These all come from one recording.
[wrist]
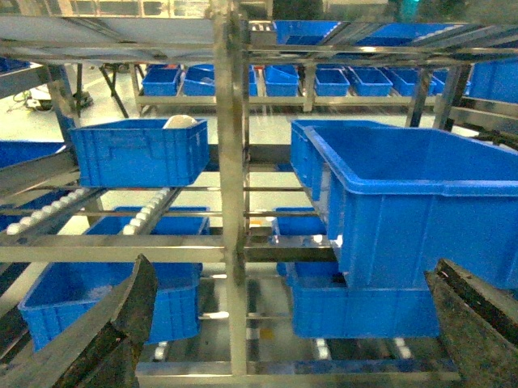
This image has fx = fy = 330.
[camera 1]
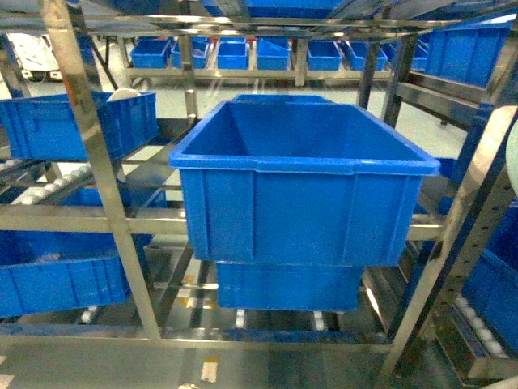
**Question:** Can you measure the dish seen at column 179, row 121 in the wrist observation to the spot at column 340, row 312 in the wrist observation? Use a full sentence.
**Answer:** Measured point to point, the dish seen at column 179, row 121 in the wrist observation and the spot at column 340, row 312 in the wrist observation are 83.6cm apart.

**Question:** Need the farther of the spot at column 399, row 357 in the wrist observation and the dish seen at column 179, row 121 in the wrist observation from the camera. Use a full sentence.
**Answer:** Between the spot at column 399, row 357 in the wrist observation and the dish seen at column 179, row 121 in the wrist observation, the object deeper in the scene is the dish seen at column 179, row 121 in the wrist observation.

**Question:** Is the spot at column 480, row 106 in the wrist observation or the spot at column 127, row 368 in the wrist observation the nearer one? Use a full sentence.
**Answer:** Looking at the spot at column 480, row 106 in the wrist observation and the spot at column 127, row 368 in the wrist observation, what sits nearer the lens is the spot at column 127, row 368 in the wrist observation.

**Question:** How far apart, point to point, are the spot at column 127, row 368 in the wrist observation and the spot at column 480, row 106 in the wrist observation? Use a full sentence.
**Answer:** The straight-line distance between the spot at column 127, row 368 in the wrist observation and the spot at column 480, row 106 in the wrist observation is 130.4cm.

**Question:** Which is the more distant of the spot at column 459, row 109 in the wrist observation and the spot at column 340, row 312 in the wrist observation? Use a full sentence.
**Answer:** Of the pair the spot at column 459, row 109 in the wrist observation and the spot at column 340, row 312 in the wrist observation, the one farther out is the spot at column 459, row 109 in the wrist observation.

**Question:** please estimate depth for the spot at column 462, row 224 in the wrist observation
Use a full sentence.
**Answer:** The distance from the camera to the spot at column 462, row 224 in the wrist observation is 43.9cm.

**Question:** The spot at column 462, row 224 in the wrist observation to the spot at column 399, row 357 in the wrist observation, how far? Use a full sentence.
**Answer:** The vector from the spot at column 462, row 224 in the wrist observation to the spot at column 399, row 357 in the wrist observation has a length of 60.8cm.

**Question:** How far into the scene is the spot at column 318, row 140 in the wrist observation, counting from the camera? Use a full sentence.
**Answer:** Along the camera's viewing axis, the spot at column 318, row 140 in the wrist observation is 67.7cm out.

